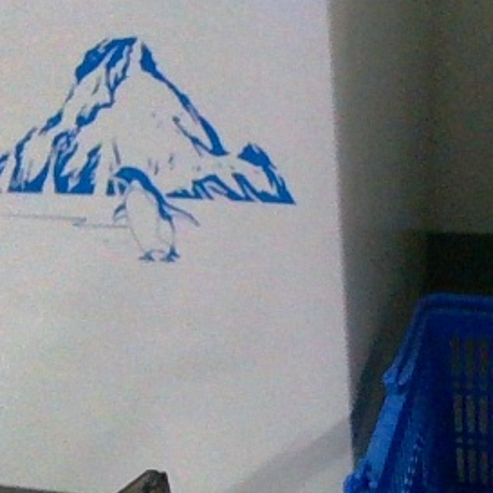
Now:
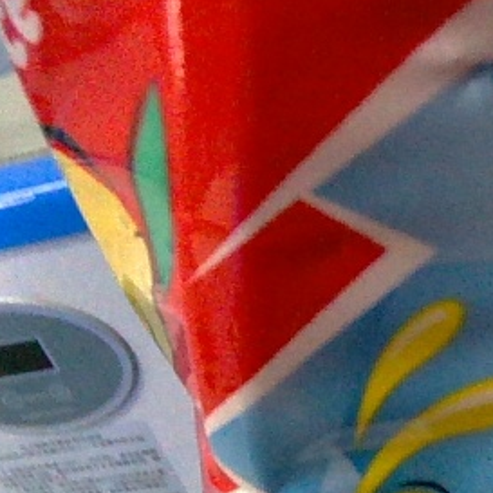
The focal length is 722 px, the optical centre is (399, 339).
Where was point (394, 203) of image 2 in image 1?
out of view
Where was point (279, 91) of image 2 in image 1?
out of view
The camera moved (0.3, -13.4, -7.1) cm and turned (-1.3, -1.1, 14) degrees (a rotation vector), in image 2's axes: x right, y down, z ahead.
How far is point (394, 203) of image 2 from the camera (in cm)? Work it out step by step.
Same point in image 1: out of view, so can't triangulate
Depth: about 5.2 cm
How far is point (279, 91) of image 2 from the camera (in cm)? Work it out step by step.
Same point in image 1: out of view, so can't triangulate
Depth: about 4.9 cm
